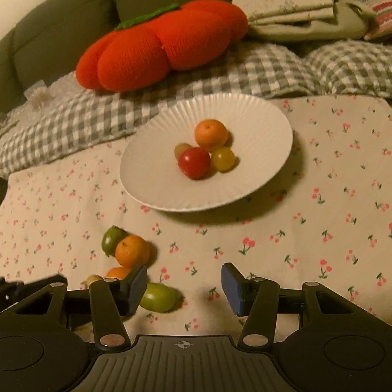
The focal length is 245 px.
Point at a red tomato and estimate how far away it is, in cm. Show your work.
Location: (194, 162)
Opposite edges: (177, 163), (210, 163)
Size in pixels = 210 - 177 = 33 px
Actual size ≈ 3.8 cm
Depth = focal length · actual size / size in pixels = 245 · 3.8 / 33 = 28.2 cm
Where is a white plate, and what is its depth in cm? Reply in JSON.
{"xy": [266, 114], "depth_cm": 27.8}
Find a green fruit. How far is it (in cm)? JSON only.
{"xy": [158, 297], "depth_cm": 20.2}
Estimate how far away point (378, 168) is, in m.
0.213
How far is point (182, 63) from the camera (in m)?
0.340
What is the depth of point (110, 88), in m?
0.367
